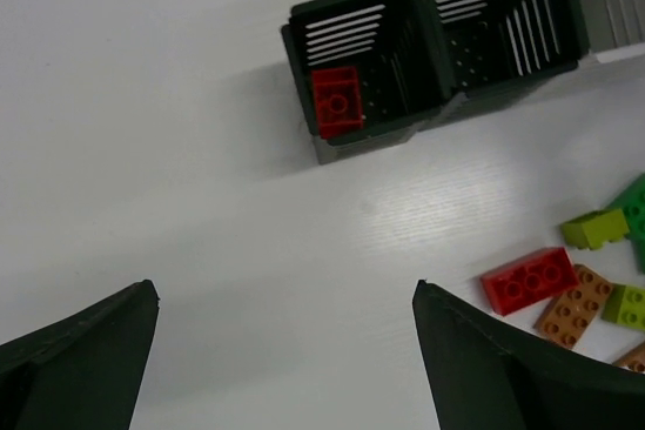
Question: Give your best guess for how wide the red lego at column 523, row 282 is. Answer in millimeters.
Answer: The red lego at column 523, row 282 has a width of 36 millimeters.

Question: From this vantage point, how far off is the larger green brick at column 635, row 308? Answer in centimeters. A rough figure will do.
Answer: From the lens, the larger green brick at column 635, row 308 is about 35 centimeters away.

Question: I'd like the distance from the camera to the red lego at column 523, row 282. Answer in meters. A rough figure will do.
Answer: The camera is separated from the red lego at column 523, row 282 by 0.35 meters.

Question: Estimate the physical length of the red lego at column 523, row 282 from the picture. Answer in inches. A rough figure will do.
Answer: Lengthwise, the red lego at column 523, row 282 comes in at around 3 inches.

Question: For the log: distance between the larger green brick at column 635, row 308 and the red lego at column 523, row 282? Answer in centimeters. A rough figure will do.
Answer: As the crow flies, the larger green brick at column 635, row 308 to the red lego at column 523, row 282 is 9 centimeters.

